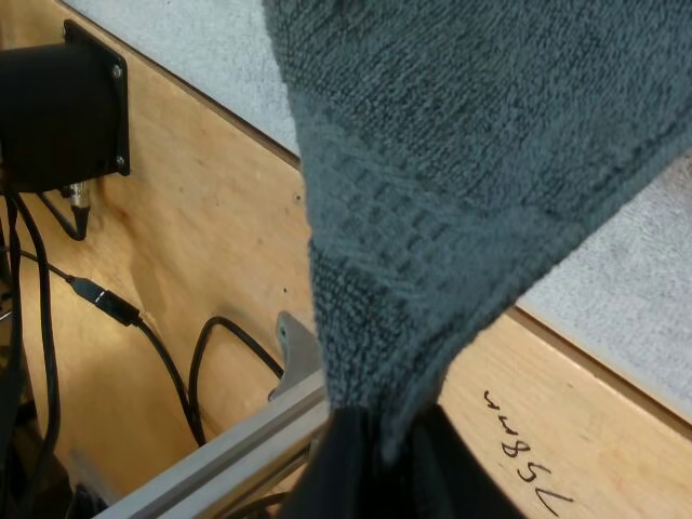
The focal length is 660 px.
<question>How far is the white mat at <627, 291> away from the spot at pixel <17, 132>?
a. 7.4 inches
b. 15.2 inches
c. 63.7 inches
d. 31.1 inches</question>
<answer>b</answer>
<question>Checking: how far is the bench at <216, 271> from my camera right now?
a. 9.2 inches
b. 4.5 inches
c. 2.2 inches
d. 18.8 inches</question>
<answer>d</answer>
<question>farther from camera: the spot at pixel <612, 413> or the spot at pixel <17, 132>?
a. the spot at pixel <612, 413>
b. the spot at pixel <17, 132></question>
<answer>b</answer>
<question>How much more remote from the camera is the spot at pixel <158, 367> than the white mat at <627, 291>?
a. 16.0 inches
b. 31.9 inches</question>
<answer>a</answer>
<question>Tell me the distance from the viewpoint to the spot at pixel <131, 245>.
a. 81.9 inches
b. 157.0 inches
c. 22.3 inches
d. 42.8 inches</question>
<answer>c</answer>
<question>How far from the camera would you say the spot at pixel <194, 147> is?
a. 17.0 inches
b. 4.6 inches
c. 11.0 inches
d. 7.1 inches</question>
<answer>a</answer>
